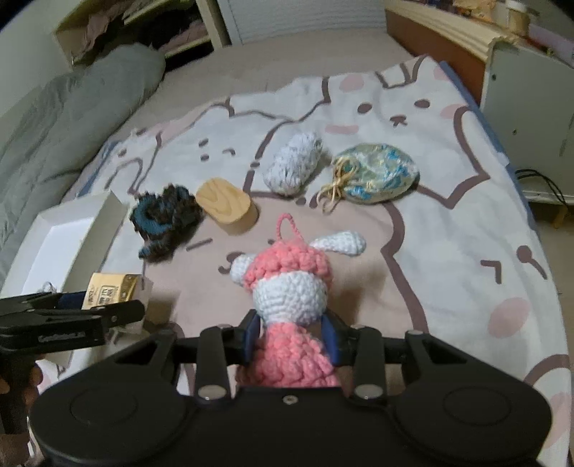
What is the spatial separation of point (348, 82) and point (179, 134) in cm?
32.2

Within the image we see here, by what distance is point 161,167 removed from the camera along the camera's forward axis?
0.39 meters

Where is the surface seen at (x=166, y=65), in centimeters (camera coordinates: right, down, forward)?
(-55.4, -80.9, 86.9)

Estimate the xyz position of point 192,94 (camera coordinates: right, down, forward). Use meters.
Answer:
(-0.271, -0.417, 0.596)

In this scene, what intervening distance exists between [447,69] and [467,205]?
260mm

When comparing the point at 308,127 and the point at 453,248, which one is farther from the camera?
the point at 308,127

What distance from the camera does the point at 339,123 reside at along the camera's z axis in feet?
1.12

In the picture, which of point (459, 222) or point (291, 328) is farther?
point (459, 222)

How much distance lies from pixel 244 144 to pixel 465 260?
31.8 cm

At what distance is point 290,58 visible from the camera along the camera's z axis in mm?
586

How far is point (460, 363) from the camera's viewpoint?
64 mm

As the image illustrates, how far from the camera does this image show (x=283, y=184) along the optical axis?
268mm

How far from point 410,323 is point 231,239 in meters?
0.19

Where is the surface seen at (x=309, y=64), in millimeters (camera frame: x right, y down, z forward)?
(38, -440, 527)

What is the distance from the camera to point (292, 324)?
11.8 cm

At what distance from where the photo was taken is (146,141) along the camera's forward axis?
1.551 feet

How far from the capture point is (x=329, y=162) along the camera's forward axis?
300 mm

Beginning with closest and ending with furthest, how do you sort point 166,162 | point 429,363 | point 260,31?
1. point 429,363
2. point 166,162
3. point 260,31

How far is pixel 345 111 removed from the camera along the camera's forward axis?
1.138ft

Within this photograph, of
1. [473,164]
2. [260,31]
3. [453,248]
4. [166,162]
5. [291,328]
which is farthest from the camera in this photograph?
[260,31]

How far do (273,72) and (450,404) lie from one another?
68.8 centimetres

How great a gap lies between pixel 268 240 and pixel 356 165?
112 millimetres

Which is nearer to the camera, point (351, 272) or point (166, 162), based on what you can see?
point (351, 272)
